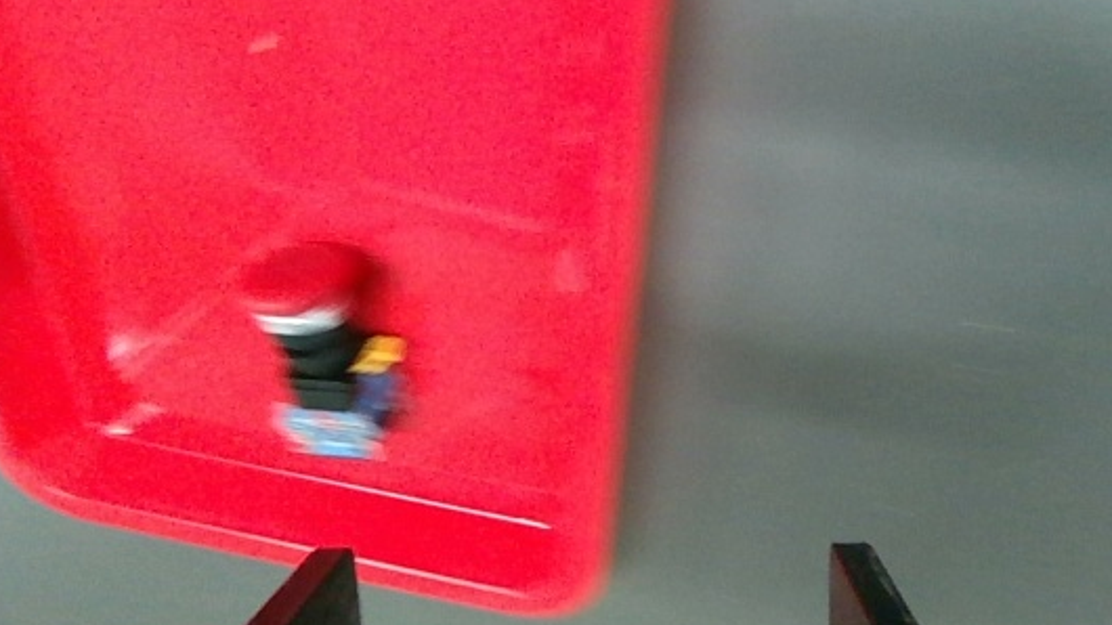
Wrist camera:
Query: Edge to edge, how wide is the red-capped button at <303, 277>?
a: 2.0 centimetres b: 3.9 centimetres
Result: b
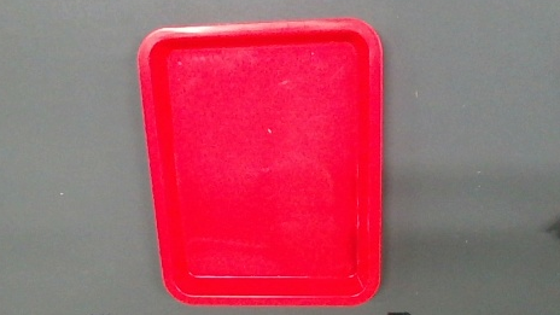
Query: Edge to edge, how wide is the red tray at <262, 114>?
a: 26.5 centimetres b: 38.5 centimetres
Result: a
